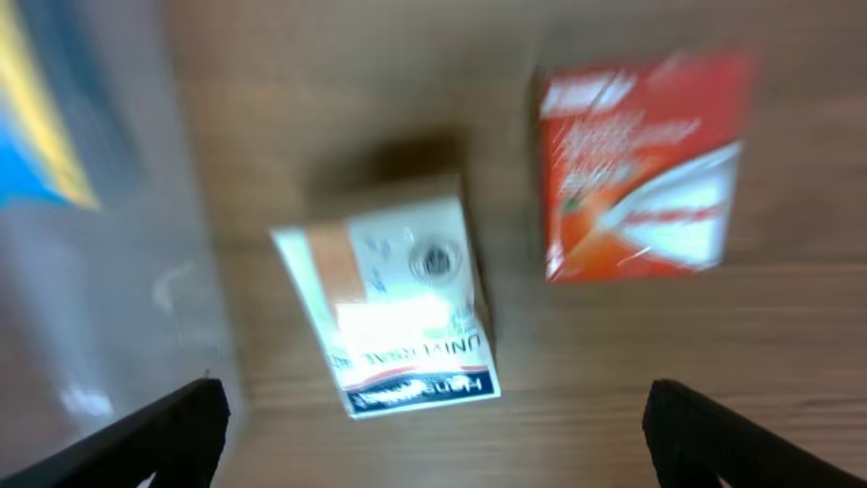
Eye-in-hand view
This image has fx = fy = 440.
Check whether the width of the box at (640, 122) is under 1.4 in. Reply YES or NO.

NO

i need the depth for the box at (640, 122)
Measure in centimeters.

15.5

